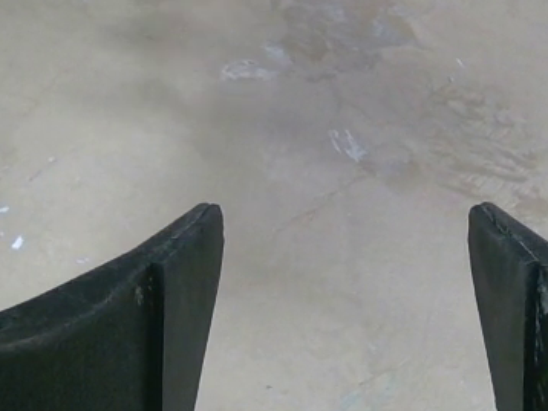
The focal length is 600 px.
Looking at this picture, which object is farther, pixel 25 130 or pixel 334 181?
pixel 25 130

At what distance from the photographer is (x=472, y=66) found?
33.5 cm

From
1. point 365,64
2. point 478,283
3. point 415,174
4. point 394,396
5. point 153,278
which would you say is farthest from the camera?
point 365,64

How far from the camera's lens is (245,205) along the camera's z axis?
327 millimetres

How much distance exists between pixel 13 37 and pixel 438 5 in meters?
0.259

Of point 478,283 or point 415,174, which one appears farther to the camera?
point 415,174

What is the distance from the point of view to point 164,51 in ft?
1.185

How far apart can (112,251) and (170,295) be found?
228 mm

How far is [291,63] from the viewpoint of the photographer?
0.349m

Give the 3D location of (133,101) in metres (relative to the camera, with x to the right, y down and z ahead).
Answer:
(-0.079, -0.060, 0.353)

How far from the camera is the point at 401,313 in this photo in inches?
11.82

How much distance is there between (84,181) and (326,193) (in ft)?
0.433

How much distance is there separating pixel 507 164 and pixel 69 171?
9.45 inches

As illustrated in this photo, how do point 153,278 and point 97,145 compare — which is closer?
point 153,278

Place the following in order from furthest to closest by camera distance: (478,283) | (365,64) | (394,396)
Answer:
1. (365,64)
2. (394,396)
3. (478,283)

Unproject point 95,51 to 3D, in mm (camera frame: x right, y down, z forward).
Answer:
(-106, -93, 366)

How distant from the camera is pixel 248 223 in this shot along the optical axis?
0.324 m

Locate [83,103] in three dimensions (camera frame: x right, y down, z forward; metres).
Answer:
(-0.109, -0.060, 0.357)

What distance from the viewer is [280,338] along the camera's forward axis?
0.304 metres

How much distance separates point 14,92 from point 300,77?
0.167 m

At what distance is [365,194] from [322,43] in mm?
98

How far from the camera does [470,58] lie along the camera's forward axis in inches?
13.26

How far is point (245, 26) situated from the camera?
36.0cm
